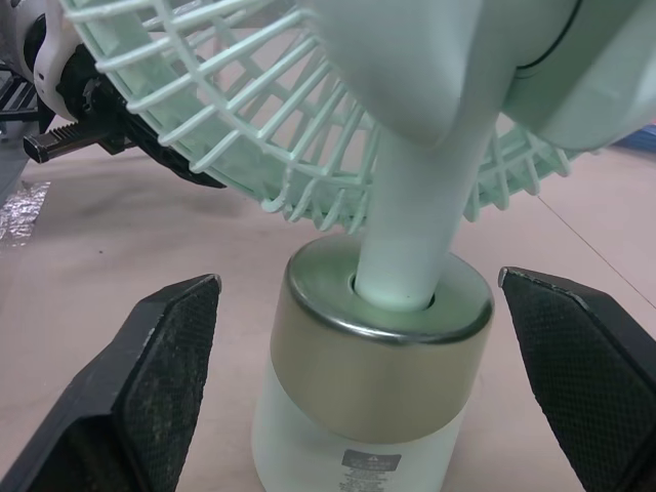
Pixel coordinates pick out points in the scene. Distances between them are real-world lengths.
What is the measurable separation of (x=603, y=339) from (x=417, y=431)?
5.7cm

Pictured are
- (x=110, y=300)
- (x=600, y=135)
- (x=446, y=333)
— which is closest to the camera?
(x=600, y=135)

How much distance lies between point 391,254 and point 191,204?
221mm

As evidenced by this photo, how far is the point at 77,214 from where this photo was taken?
26.9cm

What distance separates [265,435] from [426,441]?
53 millimetres

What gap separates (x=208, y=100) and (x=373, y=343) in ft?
0.204

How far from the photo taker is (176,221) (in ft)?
0.872

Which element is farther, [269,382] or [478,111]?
[269,382]

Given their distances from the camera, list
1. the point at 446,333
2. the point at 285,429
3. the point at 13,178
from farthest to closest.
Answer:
the point at 13,178
the point at 285,429
the point at 446,333

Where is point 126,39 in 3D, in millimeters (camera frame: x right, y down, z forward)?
(-37, -38, 72)

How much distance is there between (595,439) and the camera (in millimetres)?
66

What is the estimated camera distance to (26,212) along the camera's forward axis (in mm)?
268

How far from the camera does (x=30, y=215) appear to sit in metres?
0.266

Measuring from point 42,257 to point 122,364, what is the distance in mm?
226

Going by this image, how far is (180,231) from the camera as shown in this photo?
25.8cm

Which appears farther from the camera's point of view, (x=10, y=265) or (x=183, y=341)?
(x=10, y=265)

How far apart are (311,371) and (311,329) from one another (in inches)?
0.48

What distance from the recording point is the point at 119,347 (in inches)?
2.46

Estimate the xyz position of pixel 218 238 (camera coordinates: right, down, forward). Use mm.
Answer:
(-71, -6, 254)

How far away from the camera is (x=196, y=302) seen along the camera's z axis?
84mm

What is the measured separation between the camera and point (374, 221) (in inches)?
3.54

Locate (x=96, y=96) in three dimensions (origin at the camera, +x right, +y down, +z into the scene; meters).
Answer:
(-0.135, -0.086, 0.228)

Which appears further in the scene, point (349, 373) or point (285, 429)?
point (285, 429)
